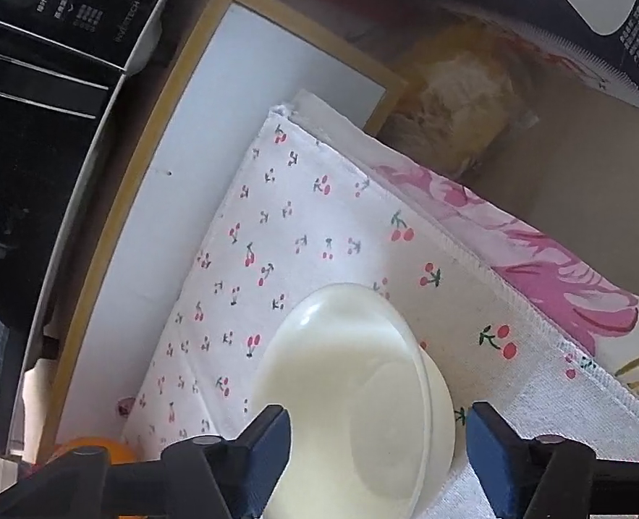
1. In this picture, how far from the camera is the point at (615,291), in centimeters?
17.4
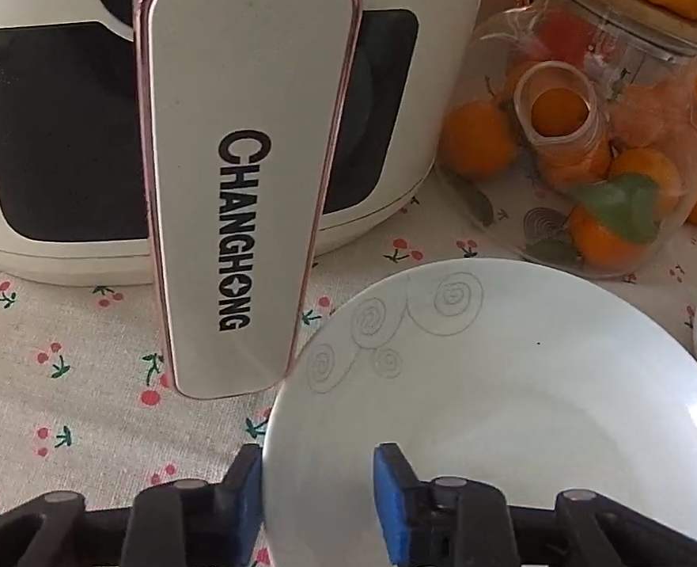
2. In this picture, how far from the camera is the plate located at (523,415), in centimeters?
19.4
